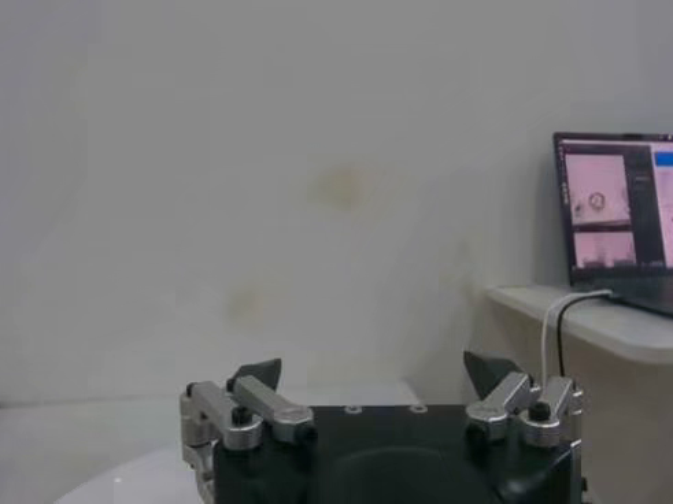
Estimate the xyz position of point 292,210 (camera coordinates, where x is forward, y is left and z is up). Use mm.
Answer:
(718, 68, 66)

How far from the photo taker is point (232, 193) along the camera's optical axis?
705 millimetres

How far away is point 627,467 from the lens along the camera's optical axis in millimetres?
775

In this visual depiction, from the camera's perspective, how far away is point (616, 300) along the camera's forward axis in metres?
0.589

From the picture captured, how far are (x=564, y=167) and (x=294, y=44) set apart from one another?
0.477m

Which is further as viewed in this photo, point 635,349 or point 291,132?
point 291,132

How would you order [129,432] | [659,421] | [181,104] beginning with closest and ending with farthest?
[129,432] → [181,104] → [659,421]

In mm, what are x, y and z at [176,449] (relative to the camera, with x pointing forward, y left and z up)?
(495, 175, -217)

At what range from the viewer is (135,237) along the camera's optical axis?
692mm

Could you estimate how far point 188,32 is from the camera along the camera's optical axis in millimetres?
681

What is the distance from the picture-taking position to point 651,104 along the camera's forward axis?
2.592 ft

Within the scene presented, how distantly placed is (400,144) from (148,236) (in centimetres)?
41.9

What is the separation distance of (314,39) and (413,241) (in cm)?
35.5

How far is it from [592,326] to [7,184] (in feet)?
2.617

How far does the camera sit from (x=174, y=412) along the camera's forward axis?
25.37 inches

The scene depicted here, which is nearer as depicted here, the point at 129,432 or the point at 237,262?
the point at 129,432

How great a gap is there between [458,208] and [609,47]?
397 mm

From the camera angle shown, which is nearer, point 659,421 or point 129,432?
point 129,432

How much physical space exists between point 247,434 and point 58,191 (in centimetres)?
66.8

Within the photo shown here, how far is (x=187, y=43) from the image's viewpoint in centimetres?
68.2

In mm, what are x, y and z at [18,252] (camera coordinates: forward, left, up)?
(673, 464, -1)

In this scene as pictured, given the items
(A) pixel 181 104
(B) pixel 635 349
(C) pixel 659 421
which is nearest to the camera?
(B) pixel 635 349

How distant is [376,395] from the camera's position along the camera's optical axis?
69.8 centimetres
